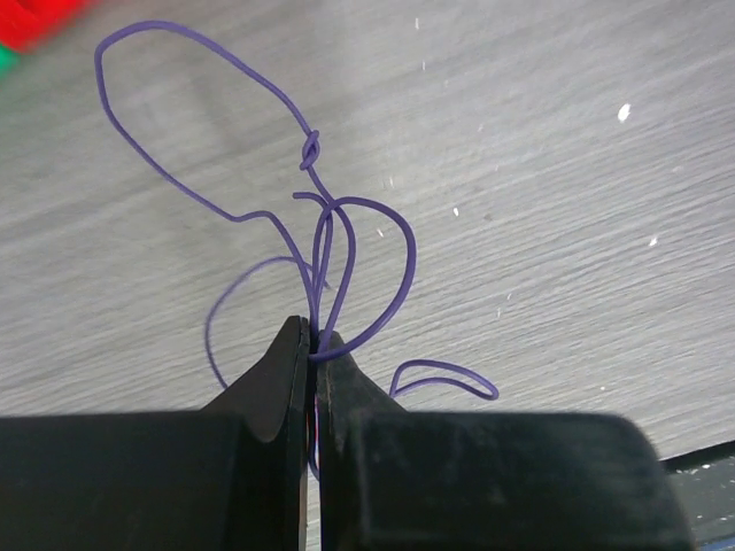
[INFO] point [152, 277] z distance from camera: 21.7 cm
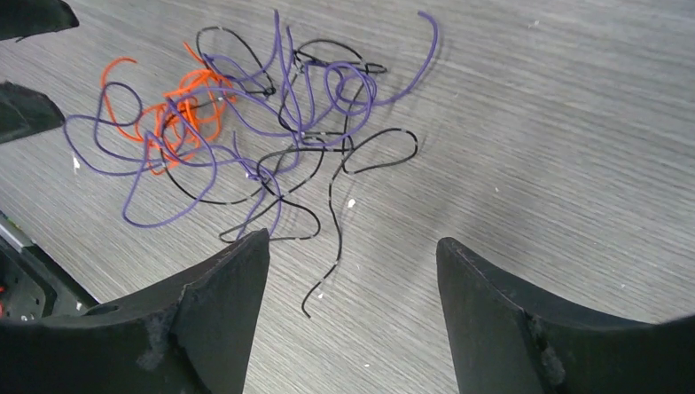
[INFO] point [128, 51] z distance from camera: 31.3 cm
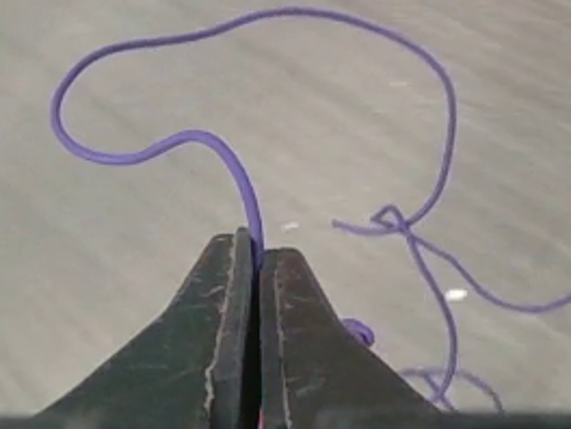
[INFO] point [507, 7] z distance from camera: 39.6 cm
